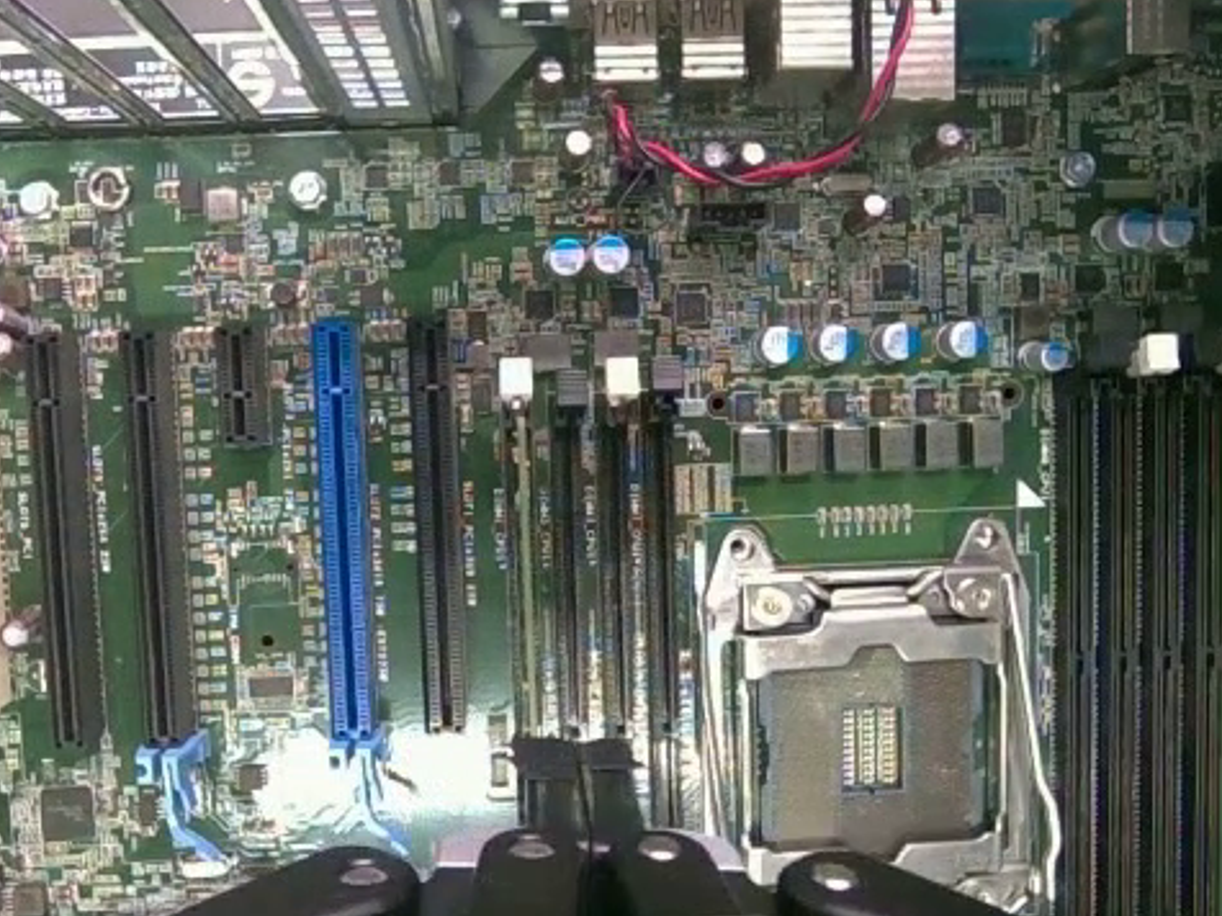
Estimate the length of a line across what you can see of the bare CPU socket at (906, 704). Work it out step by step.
True size ≈ 6.8 cm
Edge pixels: (740, 708), (1031, 701)
Size in pixels = √((1031 - 740)² + (708 - 701)²) = 291 px
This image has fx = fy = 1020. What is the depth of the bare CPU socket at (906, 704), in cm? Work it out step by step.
Distance = focal length × true size / size in pixels = 1020 × 6.8 / 291 = 23.8 cm
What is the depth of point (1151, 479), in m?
0.229
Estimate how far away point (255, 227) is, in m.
0.222
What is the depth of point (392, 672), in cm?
22.9
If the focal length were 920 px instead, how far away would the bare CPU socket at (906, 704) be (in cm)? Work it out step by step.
Distance = focal length × true size / size in pixels = 920 × 6.8 / 291 = 21.5 cm
